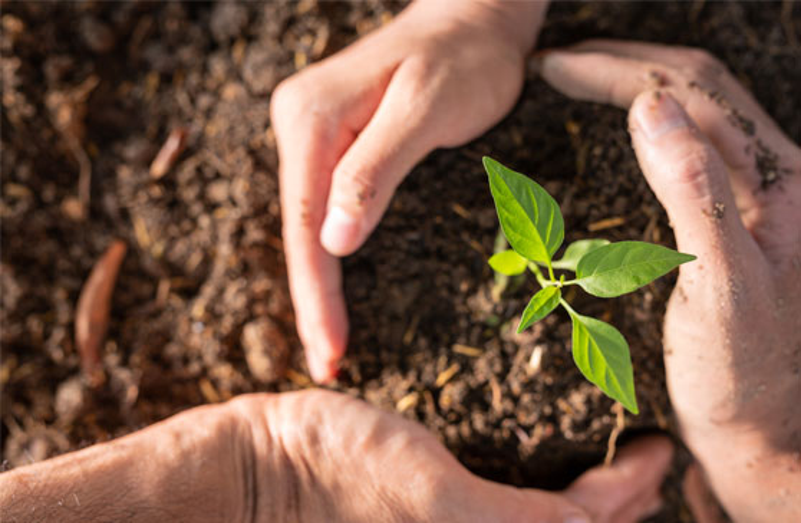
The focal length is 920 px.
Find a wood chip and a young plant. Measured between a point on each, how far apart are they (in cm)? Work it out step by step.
Wood chip: at (96, 312), depth ≈ 34.5 cm
Young plant: at (587, 266), depth ≈ 23.3 cm
Offset across the image ≈ 16.2 cm
Depth offset = 34.5 − 23.3 = 11.2 cm
Distance = √(offset across the image² + depth offset²) = √(16.2² + 11.2²) = 19.7 cm
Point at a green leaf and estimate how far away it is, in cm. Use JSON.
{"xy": [625, 267], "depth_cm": 22.7}
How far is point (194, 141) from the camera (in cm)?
35.2
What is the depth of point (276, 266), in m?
0.342
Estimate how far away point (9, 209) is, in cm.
34.3
